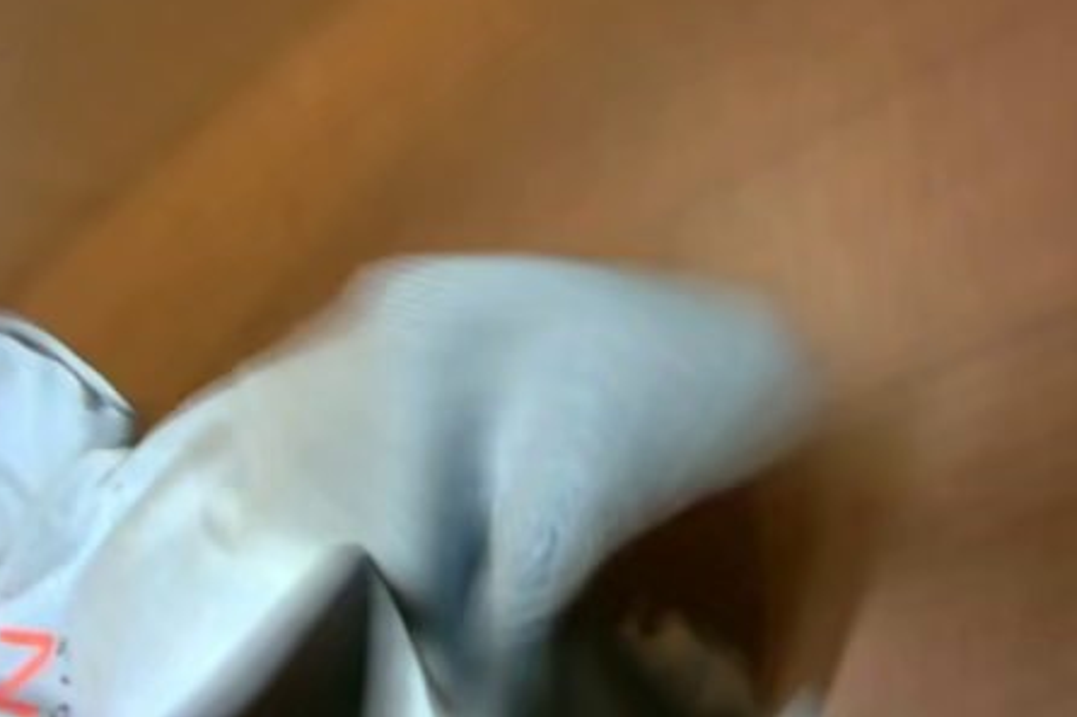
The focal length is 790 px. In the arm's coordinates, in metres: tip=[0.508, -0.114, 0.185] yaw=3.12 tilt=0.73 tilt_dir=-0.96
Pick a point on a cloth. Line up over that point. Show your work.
Cloth: pixel (73, 583)
Going straight down, the gripper lands at: (721, 479)
Offset right in the image ≈ -0.323 m
Offset up in the image ≈ -0.067 m
Image right, in the arm's axes = (cos(yaw), sin(yaw)) = (cos(3.12), sin(3.12)) = (-1.000, 0.022)
Image up, in the arm's axes = (-sin(yaw), cos(yaw)) = (-0.022, -1.000)
Move = offset right * image right + offset up * image up = -0.323 * (-1.000, 0.022) + (-0.067) * (-0.022, -1.000) = (0.324, 0.060) m
New position = tip + move = (0.508, -0.114) + (0.324, 0.060) = (0.832, -0.054) m
Distance to move = sqrt(0.324^2 + 0.060^2) = 0.330 m
Lined up before moving (within 0.02 m)? 0.330 >= 0.02, so no
